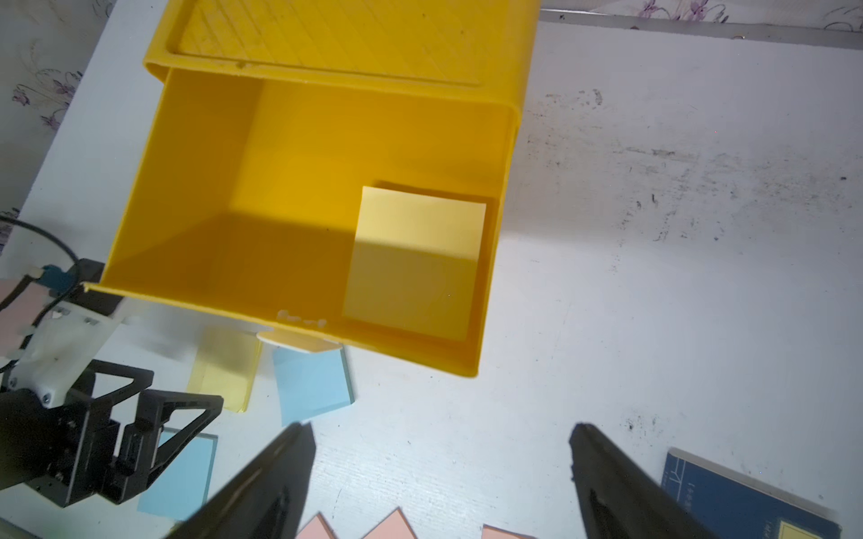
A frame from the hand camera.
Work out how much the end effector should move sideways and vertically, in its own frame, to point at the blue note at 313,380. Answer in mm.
left 133 mm, down 161 mm
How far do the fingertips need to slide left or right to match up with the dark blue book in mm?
right 269 mm
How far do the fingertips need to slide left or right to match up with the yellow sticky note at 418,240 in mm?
left 10 mm
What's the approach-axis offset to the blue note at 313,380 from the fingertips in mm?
179 mm
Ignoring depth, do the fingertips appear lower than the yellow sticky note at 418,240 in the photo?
yes
